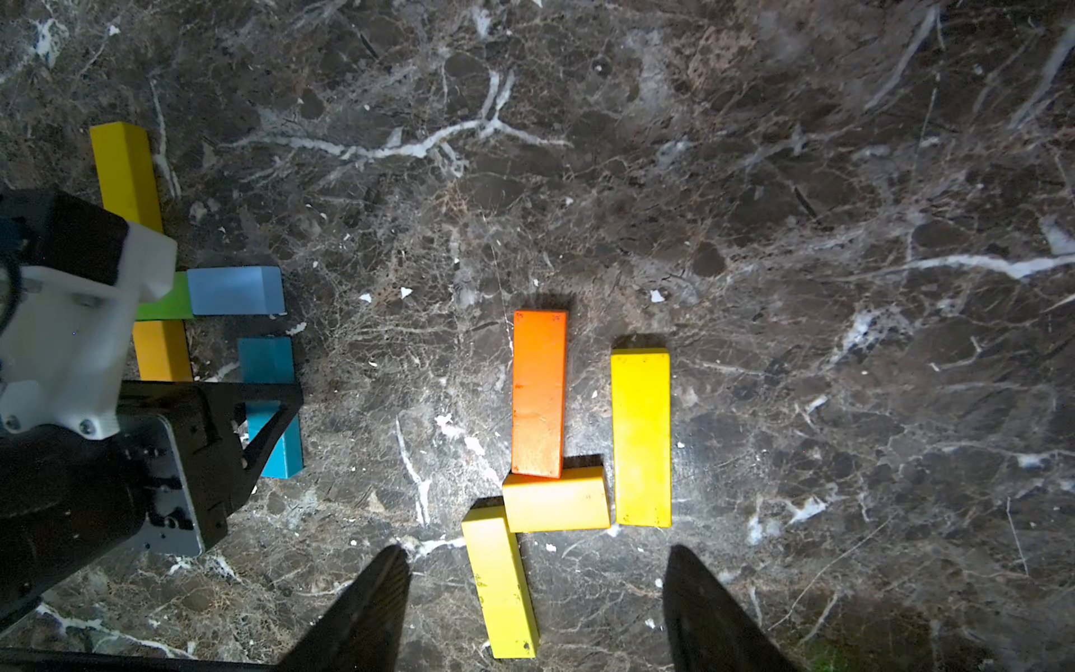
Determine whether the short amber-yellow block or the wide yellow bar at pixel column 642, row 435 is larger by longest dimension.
wide yellow bar

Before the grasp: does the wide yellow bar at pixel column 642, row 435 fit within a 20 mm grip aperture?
nope

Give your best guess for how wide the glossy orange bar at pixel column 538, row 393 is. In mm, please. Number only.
30

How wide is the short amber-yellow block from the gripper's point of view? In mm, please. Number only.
29

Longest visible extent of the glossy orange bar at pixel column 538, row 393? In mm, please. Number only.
89

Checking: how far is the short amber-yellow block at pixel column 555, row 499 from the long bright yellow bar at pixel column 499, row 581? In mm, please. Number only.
65

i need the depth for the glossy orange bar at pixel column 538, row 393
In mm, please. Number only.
211

